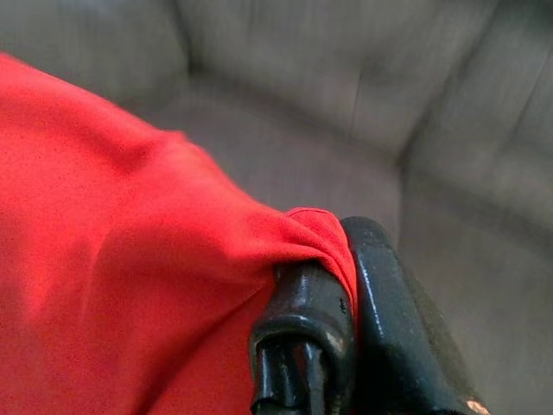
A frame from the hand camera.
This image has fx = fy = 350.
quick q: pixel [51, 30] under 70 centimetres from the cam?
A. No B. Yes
B
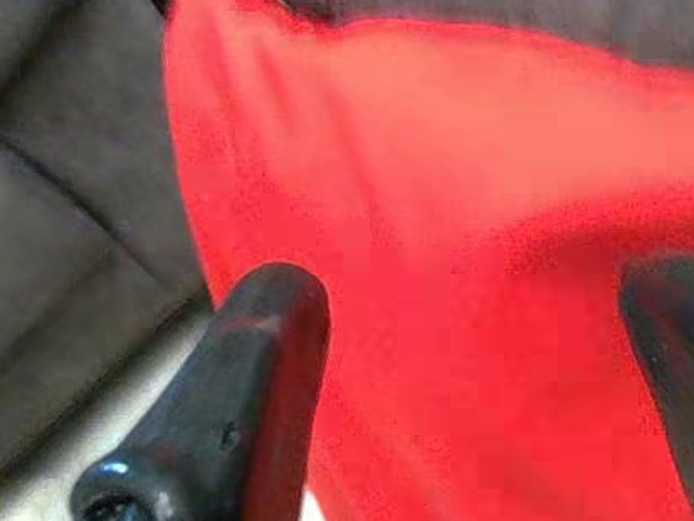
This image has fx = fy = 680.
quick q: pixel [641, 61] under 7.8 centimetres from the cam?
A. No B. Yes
A
